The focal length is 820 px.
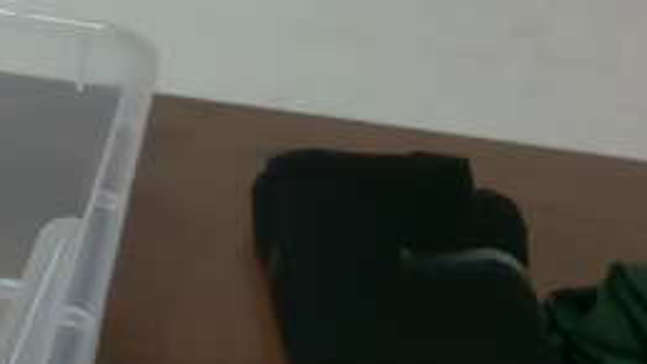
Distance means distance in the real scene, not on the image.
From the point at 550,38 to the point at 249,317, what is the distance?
34.8cm

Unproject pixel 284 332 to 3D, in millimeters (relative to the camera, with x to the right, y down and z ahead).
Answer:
(-19, 69, 376)

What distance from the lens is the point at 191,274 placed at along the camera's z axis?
1.373 ft

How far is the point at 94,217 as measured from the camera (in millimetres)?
203

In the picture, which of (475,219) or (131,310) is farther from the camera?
(475,219)

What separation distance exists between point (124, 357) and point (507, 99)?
398 mm

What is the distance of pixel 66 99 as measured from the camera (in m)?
0.330

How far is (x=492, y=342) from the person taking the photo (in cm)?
37.6

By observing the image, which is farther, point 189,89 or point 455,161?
point 189,89

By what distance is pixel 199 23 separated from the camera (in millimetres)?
583

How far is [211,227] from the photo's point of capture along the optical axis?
0.462m

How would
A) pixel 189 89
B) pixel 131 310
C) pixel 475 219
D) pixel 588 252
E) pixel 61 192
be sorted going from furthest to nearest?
pixel 189 89
pixel 588 252
pixel 475 219
pixel 131 310
pixel 61 192

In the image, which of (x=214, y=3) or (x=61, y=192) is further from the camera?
(x=214, y=3)

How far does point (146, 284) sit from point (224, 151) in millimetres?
166

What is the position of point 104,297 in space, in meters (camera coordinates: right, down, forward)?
(-0.049, 0.026, 0.177)

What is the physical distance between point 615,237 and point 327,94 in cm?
21.8

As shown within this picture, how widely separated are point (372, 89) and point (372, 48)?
0.032 meters

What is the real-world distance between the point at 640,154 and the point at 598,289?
30.1cm

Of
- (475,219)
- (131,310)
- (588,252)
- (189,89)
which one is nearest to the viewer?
(131,310)

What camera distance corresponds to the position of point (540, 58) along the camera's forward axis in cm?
63.7

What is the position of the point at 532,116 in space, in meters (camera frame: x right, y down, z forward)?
(0.154, -0.049, 0.660)

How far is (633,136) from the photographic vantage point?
2.233ft

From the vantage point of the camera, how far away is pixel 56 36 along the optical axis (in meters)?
0.319
